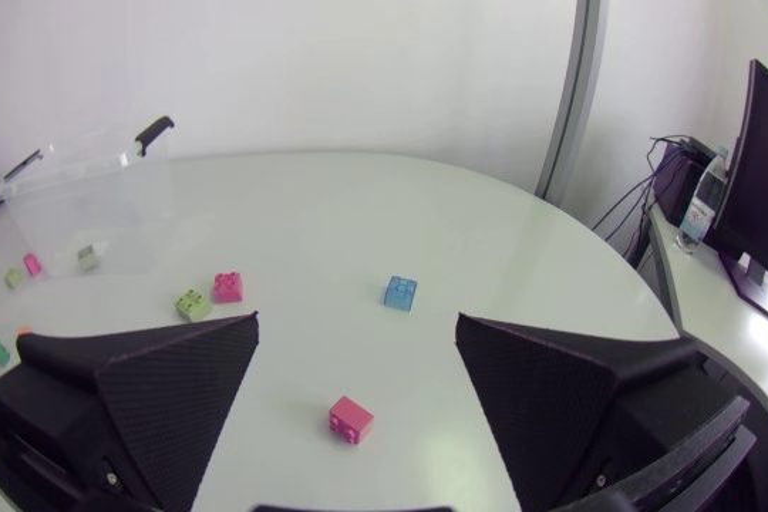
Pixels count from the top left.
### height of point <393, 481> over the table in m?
Its height is 0.000 m.

